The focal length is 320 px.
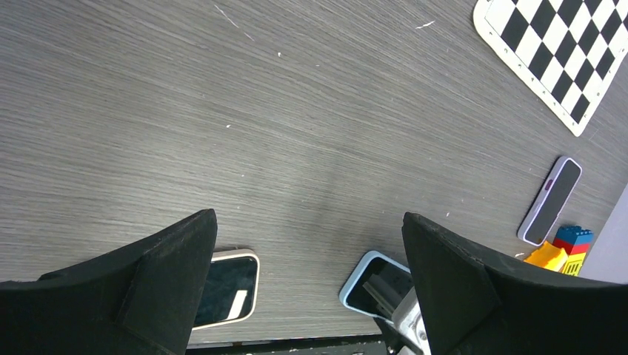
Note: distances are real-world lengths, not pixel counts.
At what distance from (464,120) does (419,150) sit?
7.5cm

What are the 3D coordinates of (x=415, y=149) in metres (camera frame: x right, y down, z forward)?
(0.117, -0.033, 0.367)

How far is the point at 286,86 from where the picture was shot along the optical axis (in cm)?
27.7

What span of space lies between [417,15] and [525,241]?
0.445m

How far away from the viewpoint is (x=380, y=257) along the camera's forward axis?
385 mm

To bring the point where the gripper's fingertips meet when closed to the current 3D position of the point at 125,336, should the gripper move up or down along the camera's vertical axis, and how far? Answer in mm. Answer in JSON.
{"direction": "down", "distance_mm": 20}

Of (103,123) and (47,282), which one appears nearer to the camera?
(47,282)

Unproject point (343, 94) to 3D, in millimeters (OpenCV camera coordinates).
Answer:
(28, -80, 303)

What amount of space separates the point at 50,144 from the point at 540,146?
23.03 inches

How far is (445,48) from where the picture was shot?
0.341 m

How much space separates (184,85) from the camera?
0.241 metres

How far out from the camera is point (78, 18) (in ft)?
0.662

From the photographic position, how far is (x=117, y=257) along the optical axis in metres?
0.088

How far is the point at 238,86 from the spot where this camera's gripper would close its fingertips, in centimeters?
15.5

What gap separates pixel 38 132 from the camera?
21.1 cm

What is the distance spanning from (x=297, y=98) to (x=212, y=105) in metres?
0.074

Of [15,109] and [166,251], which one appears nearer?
[166,251]

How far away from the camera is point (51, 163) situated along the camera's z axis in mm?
219

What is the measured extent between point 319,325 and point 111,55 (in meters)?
0.345

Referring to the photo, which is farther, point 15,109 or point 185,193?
point 185,193

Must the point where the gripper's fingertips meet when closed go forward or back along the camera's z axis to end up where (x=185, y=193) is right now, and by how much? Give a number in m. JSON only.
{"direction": "forward", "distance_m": 0.117}

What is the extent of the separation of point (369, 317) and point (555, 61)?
427mm

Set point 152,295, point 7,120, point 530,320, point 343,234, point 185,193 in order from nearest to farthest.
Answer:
point 530,320, point 152,295, point 7,120, point 185,193, point 343,234

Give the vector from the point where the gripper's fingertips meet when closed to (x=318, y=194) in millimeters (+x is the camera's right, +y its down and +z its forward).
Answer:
(7, -2, 177)

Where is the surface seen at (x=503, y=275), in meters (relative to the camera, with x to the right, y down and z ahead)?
(0.043, 0.022, 0.072)

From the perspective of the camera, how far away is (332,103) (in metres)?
0.301

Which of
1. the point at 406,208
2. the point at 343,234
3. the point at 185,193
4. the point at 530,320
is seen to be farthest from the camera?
the point at 406,208
